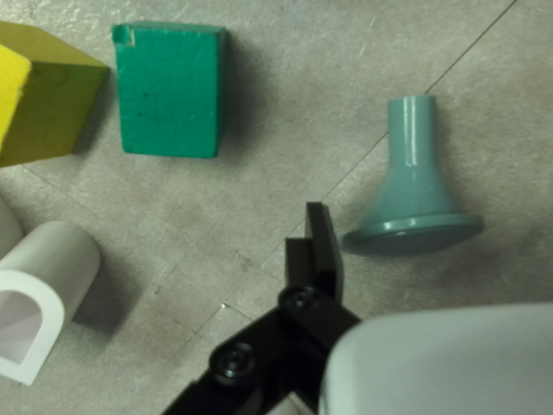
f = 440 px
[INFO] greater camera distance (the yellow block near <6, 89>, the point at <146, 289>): the point at <146, 289>
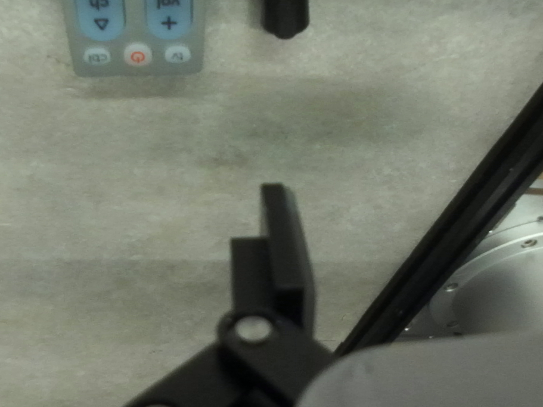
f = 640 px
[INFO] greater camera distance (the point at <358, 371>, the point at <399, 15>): the point at <399, 15>
